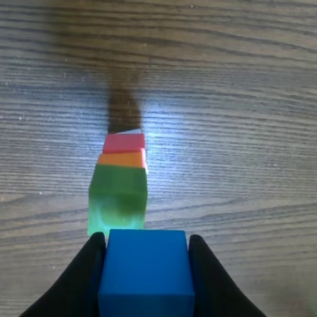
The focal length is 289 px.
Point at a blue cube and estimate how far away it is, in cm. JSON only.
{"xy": [146, 275], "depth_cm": 8.2}
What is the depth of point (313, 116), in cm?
22.2
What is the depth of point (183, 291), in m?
0.078
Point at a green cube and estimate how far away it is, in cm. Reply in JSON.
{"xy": [118, 198], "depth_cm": 12.8}
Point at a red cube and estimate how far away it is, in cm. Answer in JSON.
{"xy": [124, 142], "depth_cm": 18.9}
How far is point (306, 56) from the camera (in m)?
0.204
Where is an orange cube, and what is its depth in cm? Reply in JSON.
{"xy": [121, 160], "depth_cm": 15.7}
